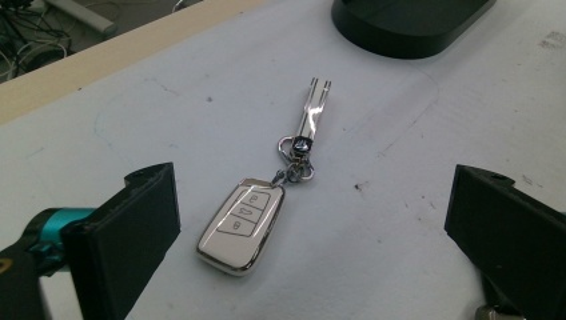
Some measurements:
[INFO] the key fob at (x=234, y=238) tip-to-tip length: 2.6 in.
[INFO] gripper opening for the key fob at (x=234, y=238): 1.5 in.
